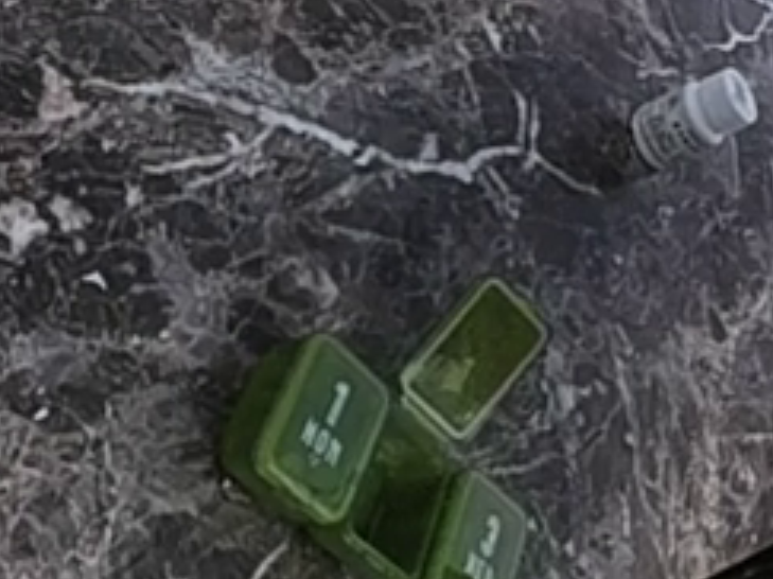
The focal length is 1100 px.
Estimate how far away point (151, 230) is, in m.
0.257
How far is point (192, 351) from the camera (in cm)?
25.2
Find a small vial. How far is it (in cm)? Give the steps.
Position in the image: (695, 116)
Edges: (635, 142), (753, 95)
Size in the image = sqrt((753 - 635)^2 + (142 - 95)^2) = 127 px
True size ≈ 5.5 cm
Distance = focal length * true size / size in the image = 1100 * 5.5 / 127 = 47.6 cm
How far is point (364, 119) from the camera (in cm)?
33.3
